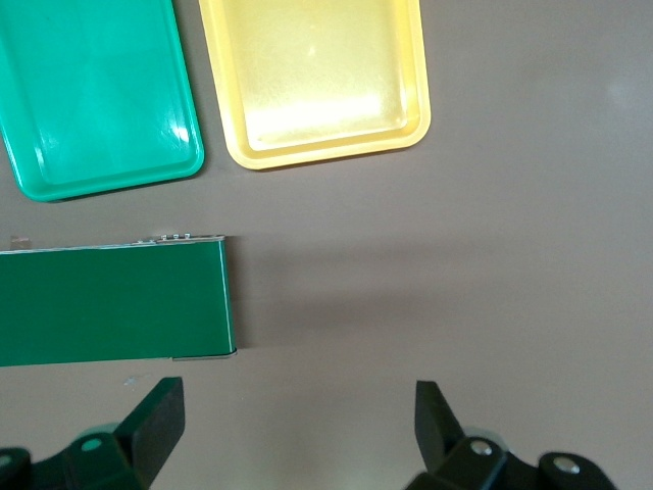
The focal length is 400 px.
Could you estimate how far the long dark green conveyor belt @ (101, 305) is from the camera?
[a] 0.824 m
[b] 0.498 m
[b]
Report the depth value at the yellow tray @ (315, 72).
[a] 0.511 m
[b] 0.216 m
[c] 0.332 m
[a]
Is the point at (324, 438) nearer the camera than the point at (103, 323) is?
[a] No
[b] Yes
[a]
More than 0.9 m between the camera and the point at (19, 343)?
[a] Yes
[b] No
[b]
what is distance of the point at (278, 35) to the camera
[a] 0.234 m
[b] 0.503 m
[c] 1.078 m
[b]
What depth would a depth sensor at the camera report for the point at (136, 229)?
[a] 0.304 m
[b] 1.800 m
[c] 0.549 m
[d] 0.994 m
[c]
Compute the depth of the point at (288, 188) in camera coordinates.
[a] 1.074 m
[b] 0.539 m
[b]
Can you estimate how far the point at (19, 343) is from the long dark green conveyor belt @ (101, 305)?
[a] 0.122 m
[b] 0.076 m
[a]
